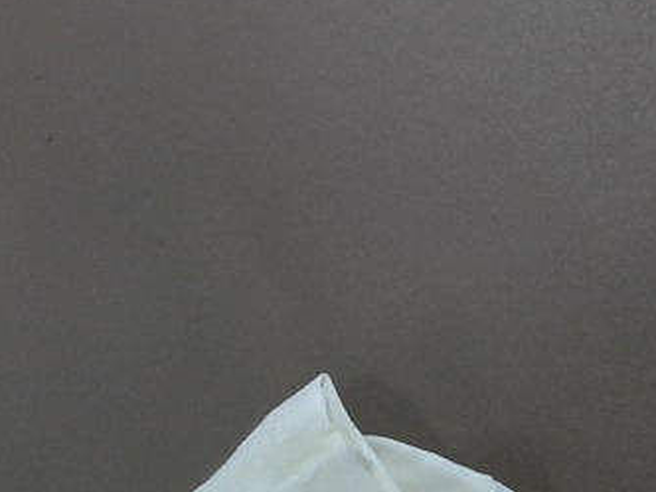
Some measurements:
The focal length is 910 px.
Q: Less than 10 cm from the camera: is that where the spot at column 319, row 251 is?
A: no
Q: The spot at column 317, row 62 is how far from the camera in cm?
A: 25.7 cm
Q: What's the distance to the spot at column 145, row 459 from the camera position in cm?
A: 24.9 cm
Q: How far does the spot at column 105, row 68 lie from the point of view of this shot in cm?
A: 28.0 cm
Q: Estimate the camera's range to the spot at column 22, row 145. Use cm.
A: 28.4 cm
